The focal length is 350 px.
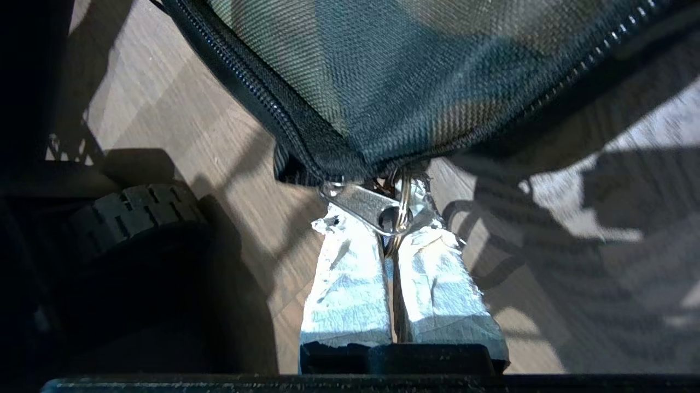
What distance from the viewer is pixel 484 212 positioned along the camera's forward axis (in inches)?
9.97

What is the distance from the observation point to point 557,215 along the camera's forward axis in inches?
8.98

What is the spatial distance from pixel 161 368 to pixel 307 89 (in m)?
0.327

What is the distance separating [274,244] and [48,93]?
617 mm

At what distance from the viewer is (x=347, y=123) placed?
0.356 feet

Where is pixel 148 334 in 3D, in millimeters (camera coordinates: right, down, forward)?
(-192, 129, 330)

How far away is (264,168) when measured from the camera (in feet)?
1.191

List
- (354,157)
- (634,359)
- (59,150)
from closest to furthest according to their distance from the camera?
(354,157), (634,359), (59,150)

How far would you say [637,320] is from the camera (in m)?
0.212

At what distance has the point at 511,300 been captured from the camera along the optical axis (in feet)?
0.826

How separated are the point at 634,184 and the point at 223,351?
42.4 cm

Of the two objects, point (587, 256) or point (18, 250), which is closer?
point (587, 256)

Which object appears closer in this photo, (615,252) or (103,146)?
(615,252)

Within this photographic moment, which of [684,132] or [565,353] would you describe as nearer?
[684,132]

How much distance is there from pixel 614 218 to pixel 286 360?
1.110 feet

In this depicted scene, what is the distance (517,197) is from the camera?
0.240m

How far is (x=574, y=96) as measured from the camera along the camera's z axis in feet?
0.697

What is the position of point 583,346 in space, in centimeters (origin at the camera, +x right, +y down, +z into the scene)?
(15.2, 9.8, 23.1)

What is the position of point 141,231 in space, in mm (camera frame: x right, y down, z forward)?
(-196, 32, 327)

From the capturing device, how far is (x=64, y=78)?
612mm

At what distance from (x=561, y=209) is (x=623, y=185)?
3.5 cm

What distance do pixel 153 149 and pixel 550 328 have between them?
1.630 feet

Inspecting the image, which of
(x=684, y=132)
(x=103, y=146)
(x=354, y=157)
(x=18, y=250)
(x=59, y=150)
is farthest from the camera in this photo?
(x=59, y=150)
